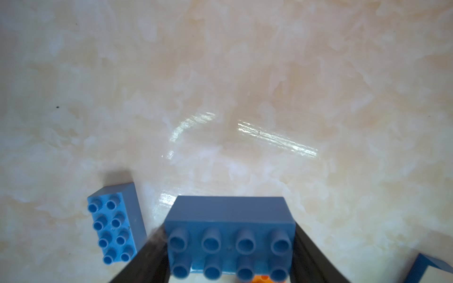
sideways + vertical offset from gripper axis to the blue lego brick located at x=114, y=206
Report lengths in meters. left by 0.101 and down by 0.026
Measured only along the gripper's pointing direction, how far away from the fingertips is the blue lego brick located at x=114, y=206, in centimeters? 3.9
